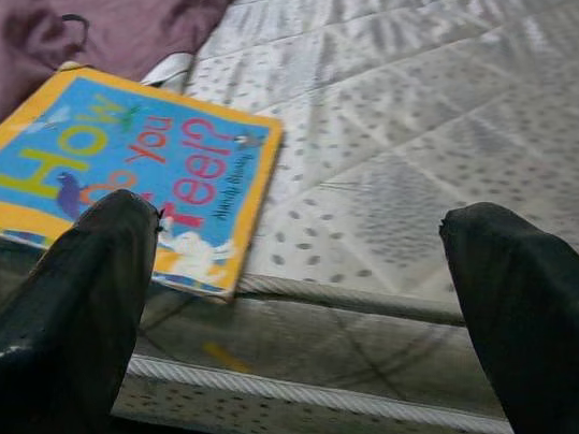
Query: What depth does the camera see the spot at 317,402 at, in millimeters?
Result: 283
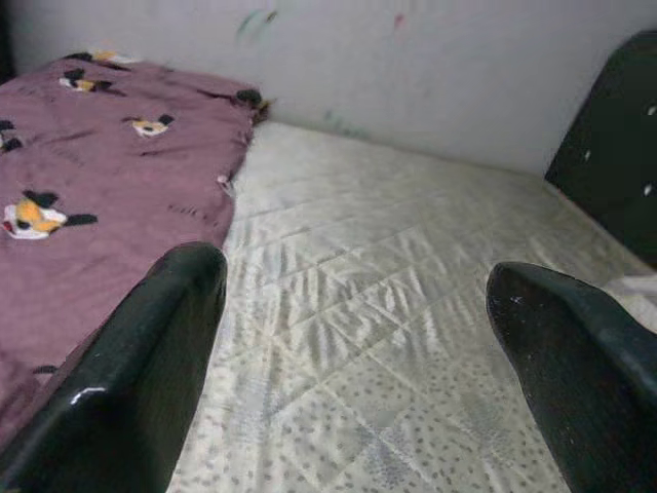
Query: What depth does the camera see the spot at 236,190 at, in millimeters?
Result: 931
